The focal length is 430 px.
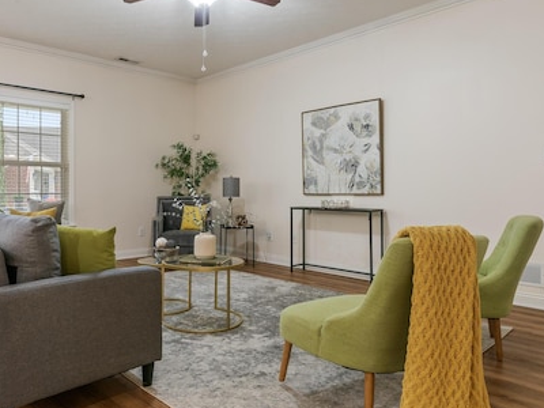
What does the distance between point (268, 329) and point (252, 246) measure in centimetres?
305

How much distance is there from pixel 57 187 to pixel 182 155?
1.95m

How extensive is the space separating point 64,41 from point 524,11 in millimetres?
4770

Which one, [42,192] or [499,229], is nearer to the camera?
[499,229]

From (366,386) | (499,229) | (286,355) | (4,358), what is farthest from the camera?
(499,229)

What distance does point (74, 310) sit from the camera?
183cm

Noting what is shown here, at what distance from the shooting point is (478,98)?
4.24 metres

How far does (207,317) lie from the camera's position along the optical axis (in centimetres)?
339

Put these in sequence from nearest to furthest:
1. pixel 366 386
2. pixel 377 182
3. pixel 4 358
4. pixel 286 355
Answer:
pixel 4 358 → pixel 366 386 → pixel 286 355 → pixel 377 182

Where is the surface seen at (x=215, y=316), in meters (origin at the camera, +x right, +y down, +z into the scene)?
(-0.46, 0.88, 3.43)

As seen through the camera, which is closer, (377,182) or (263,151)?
(377,182)

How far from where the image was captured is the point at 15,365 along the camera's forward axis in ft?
5.38

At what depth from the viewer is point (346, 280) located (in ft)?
16.3

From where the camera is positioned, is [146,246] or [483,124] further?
[146,246]

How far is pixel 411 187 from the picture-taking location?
471 centimetres

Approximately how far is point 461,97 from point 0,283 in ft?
13.6

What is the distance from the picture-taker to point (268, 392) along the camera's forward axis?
2.22 meters

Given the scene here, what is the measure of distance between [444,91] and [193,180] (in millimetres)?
3660

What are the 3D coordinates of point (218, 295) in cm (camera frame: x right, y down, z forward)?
(-52, 86, 407)

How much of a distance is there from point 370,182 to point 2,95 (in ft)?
14.6

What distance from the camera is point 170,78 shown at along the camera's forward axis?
257 inches

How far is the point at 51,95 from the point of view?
204 inches

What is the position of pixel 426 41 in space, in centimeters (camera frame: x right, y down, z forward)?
(152, -164, 453)
